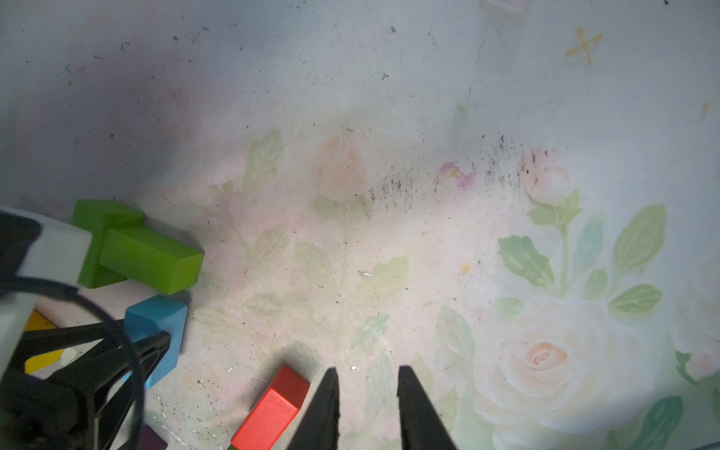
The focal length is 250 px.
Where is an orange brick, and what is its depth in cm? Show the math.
Position in the image: (276, 410)
Edges: (256, 404), (288, 425)
Apparent span = √((288 - 256)² + (425 - 404)²) = 38 px
True span ≈ 3.0 cm
Depth = focal length × true span / apparent span = 250 × 3.0 / 38 = 19.7 cm
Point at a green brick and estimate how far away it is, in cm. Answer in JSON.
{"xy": [141, 254], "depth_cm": 19.7}
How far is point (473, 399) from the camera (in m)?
0.218
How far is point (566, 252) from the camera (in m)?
0.202
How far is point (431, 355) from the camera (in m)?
0.217
